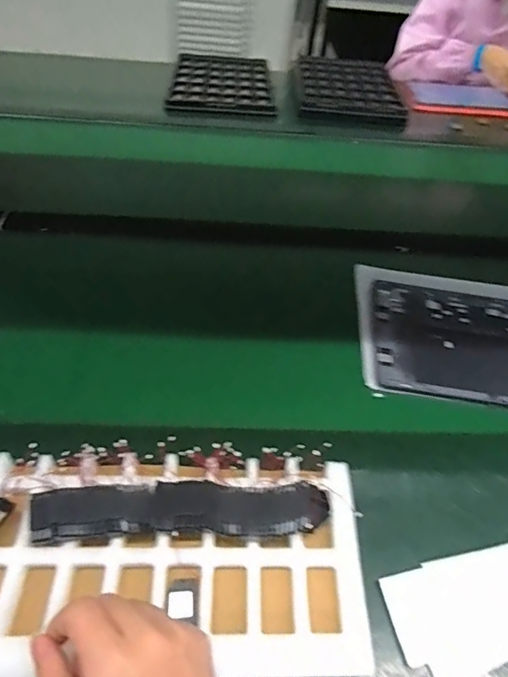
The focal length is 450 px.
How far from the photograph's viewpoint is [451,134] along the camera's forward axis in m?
0.925

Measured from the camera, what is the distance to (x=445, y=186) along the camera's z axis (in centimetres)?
116.5

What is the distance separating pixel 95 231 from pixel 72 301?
0.375ft

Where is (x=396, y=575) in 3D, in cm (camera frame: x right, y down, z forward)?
(11.3, 18.9, 35.7)

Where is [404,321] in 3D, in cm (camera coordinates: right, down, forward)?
(18.5, -2.0, 54.9)

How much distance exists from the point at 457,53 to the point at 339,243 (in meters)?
0.750

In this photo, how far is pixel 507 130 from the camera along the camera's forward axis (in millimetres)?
951

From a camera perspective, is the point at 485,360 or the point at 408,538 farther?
the point at 485,360

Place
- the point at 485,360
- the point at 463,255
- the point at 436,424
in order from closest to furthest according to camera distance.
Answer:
the point at 436,424, the point at 485,360, the point at 463,255

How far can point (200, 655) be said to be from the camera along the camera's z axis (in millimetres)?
276

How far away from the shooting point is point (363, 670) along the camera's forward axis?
306mm

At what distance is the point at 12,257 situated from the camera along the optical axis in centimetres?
60.9

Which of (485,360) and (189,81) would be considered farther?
(189,81)

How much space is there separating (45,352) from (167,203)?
18.80 inches

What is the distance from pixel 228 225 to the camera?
66.9 cm

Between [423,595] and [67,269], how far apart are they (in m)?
0.582

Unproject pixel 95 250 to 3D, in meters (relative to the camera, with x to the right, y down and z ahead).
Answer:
(-0.229, -0.128, 0.646)

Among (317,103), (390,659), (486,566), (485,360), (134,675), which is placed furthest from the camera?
(317,103)

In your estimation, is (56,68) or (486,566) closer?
(486,566)

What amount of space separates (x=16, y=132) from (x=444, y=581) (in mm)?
908

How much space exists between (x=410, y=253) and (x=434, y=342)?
0.556 feet

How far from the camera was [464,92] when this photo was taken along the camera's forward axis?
1174 millimetres

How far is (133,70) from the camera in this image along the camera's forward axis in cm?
119.2
